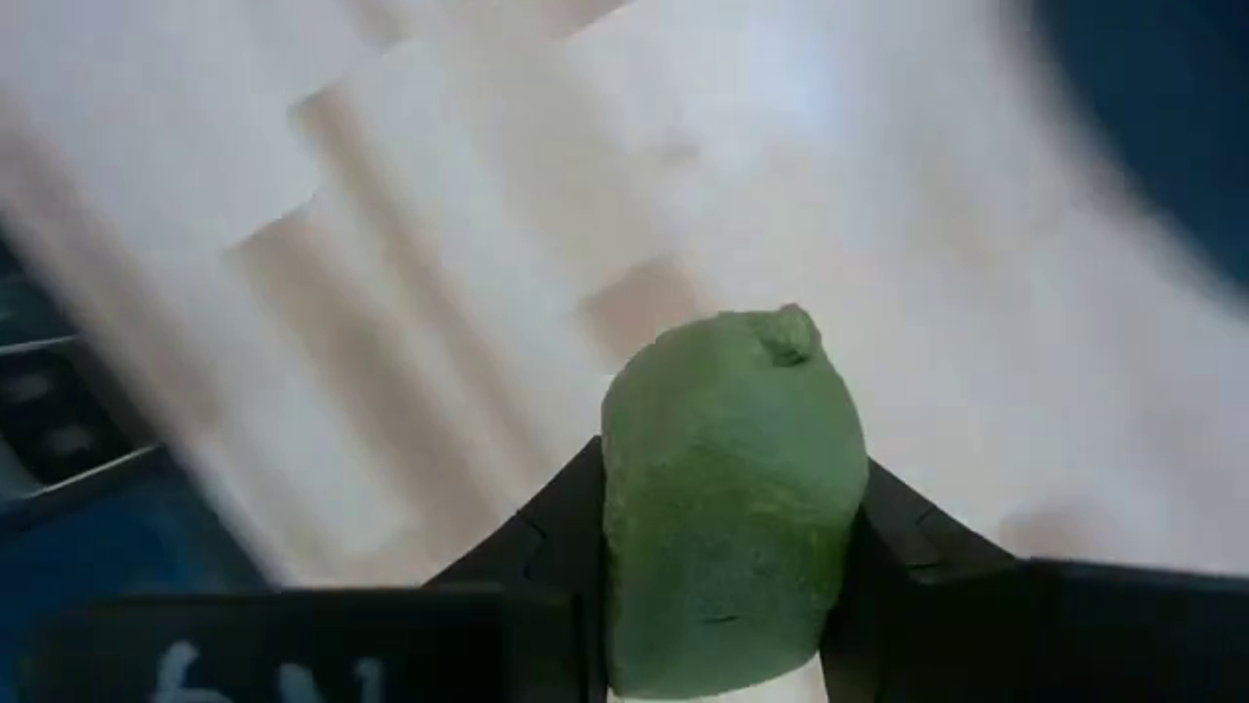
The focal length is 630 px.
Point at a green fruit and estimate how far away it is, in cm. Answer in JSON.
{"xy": [734, 455], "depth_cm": 7.3}
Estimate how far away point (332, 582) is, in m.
0.229
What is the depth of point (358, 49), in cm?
19.6
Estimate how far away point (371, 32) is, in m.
0.195
